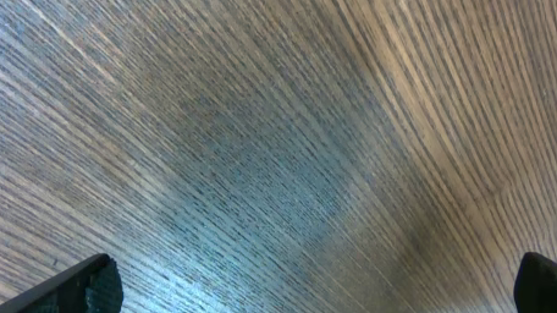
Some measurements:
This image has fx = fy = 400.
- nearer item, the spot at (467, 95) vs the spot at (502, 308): The spot at (467, 95)
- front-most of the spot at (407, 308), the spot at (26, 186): The spot at (26, 186)
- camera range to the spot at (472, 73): 4.7 in
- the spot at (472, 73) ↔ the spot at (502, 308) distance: 5.3 in
